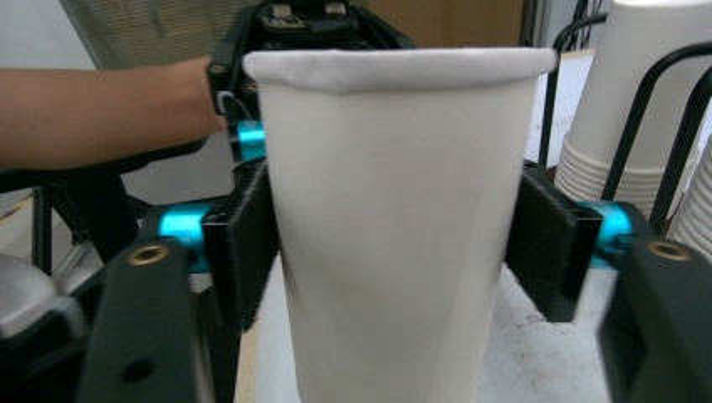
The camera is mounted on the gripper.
(1) how much farther is the spot at pixel (x=655, y=187) compared to the spot at pixel (x=565, y=296)
Report lengths in centimeters.
Solution: 13.9
(2) From the camera, how far is the paper cup near (x=395, y=234)? Report lengths in centimeters.
Solution: 7.3
(3) Camera distance of the spot at pixel (x=504, y=371)? Report lengths in centimeters.
Solution: 18.6
(4) From where this photo was taken, how far away is the spot at pixel (x=603, y=304)? Report lengths in centimeters.
Solution: 20.9
(5) What depth would a depth sensor at the camera report for the spot at pixel (x=586, y=123)? Report lengths in centimeters.
Solution: 22.7
(6) Tell me the distance from the viewpoint to the spot at pixel (x=647, y=81). Report lengths in centimeters.
Solution: 17.8
(7) How far away from the viewer does the spot at pixel (x=531, y=341) sit? Report lengths in centimeters.
Solution: 19.7
